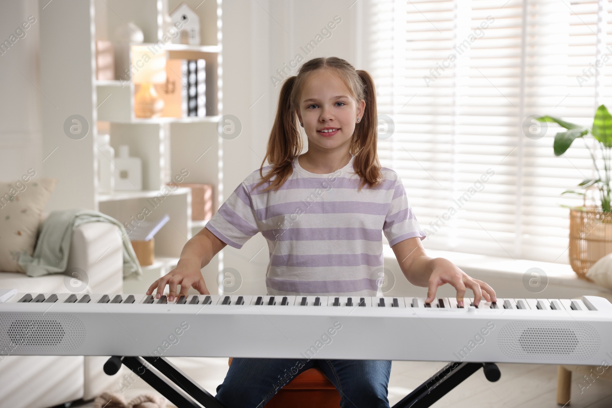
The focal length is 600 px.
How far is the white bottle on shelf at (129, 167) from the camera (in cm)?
324.2
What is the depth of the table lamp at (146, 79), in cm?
321.3
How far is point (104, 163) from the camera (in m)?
3.105
